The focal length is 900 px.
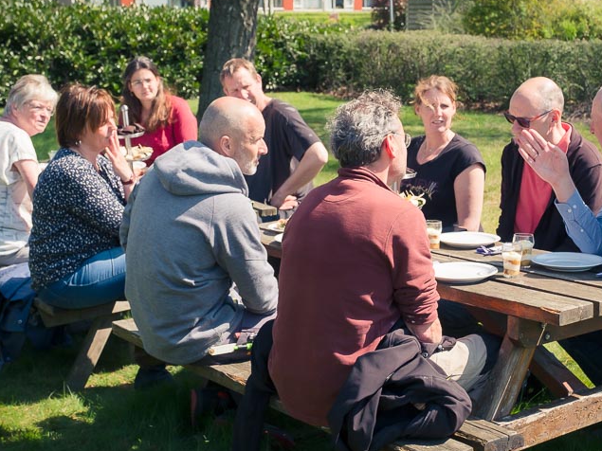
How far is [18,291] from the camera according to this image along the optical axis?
5061 millimetres

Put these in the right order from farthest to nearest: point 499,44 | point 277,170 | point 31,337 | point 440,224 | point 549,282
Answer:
point 499,44 > point 277,170 > point 31,337 > point 440,224 > point 549,282

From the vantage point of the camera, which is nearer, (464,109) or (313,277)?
(313,277)

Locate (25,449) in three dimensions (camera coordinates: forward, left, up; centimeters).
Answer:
(417, 126, -102)

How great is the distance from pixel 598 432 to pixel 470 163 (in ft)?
5.41

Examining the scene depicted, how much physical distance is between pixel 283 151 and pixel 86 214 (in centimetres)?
175

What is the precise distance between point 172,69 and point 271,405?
14.4 m

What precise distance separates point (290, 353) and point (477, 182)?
2.19m

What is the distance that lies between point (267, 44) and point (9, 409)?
47.0 feet

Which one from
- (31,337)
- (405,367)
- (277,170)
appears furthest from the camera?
(277,170)

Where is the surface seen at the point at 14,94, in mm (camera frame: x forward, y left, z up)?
(5490, 1725, 793)

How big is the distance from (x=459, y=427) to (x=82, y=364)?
8.29 feet

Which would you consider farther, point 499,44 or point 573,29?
point 573,29

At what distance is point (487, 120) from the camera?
14192mm

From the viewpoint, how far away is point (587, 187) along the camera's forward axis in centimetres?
442

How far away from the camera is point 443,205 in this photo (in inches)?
200

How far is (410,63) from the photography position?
54.0 ft

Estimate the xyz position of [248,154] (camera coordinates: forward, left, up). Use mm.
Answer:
(3857, 223, 303)

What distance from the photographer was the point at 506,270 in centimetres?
364

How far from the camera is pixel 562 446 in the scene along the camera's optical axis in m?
3.80

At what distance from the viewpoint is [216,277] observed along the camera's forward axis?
3825mm

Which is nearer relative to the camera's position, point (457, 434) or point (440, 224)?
point (457, 434)

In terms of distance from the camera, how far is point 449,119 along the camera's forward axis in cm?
510
